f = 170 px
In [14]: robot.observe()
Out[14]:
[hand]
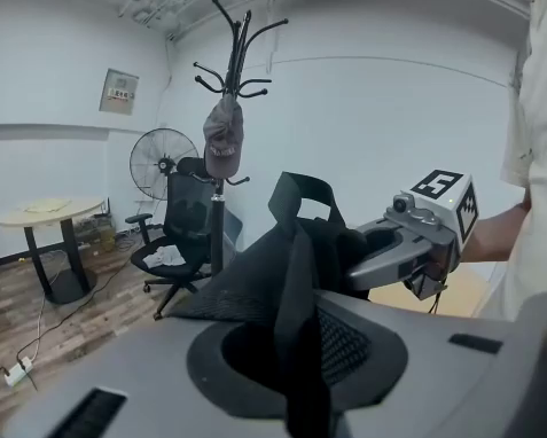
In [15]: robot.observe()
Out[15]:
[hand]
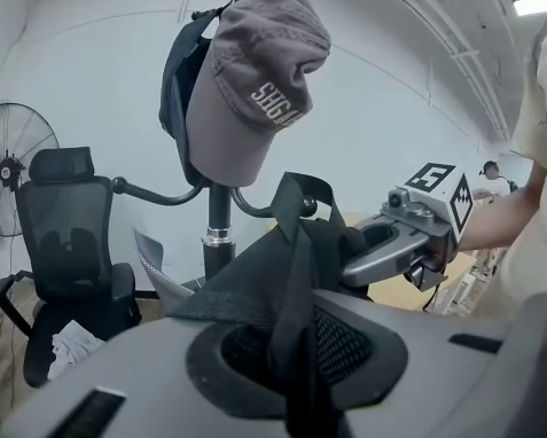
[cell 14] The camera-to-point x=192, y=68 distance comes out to 1.7 m.
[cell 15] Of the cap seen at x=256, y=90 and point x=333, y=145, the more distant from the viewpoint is point x=333, y=145.
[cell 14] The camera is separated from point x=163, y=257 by 1.1 m.
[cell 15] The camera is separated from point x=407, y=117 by 1.3 m.
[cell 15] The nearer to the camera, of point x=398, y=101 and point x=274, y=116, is point x=274, y=116.
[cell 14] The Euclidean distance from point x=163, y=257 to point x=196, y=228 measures 0.4 m.
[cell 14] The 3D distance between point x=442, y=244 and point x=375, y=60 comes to 1.6 m.
